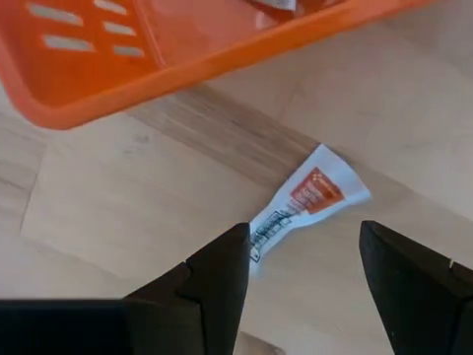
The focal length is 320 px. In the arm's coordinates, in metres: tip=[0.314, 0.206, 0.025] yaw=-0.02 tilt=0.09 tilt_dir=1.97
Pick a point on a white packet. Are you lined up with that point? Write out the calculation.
White packet: pixel (323, 187)
Going straight down, the gripper lands at: (301, 213)
Offset right in the picture ≈ 0.008 m
Offset up in the picture ≈ 0.010 m
Picture right, in the arm's axes = (cos(yaw), sin(yaw)) = (cos(-0.02), sin(-0.02)) = (1.000, -0.020)
Picture up, in the arm's axes = (-sin(yaw), cos(yaw)) = (0.020, 1.000)
Move = offset right · picture right + offset up · picture up = 0.008 · (1.000, -0.020) + 0.010 · (0.020, 1.000) = (0.008, 0.010) m
Target = tip + move = (0.314, 0.206) + (0.008, 0.010) = (0.322, 0.216) m
Length of the move = √(0.008² + 0.010²) = 0.013 m
Lined up (within 0.02 m)? 0.013 < 0.02, so yes
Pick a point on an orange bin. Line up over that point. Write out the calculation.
Orange bin: pixel (89, 55)
Going straight down, the gripper lands at: (301, 213)
Offset right in the picture ≈ -0.059 m
Offset up in the picture ≈ 0.056 m
Picture right, in the arm's axes = (cos(yaw), sin(yaw)) = (cos(-0.02), sin(-0.02)) = (1.000, -0.020)
Picture up, in the arm's axes = (-sin(yaw), cos(yaw)) = (0.020, 1.000)
Move = offset right · picture right + offset up · picture up = -0.059 · (1.000, -0.020) + 0.056 · (0.020, 1.000) = (-0.058, 0.057) m
Target = tip + move = (0.314, 0.206) + (-0.058, 0.057) = (0.256, 0.263) m
Length of the move = √((-0.058)² + 0.057²) = 0.081 m
Lined up before the move (within 0.02 m)? 0.081 ≥ 0.02, so no
